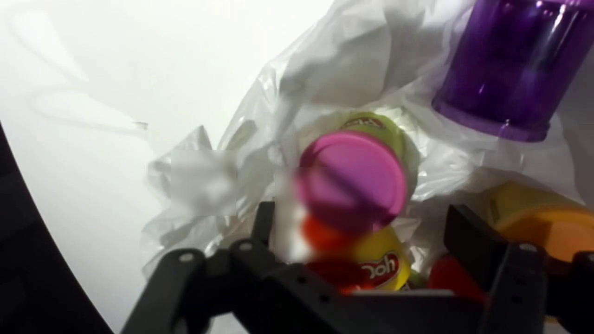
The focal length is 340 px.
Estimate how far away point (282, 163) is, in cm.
16.8
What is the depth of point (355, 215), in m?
0.158
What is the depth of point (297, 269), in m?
0.096
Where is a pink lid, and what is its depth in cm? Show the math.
Pixel: (351, 179)
Endpoints: (301, 155), (402, 208)
Span in pixels = √((402 − 301)² + (208 − 155)²) = 114 px
Real span ≈ 5.0 cm
Distance from the camera = focal length × real span / span in pixels = 340 × 5.0 / 114 = 14.9 cm
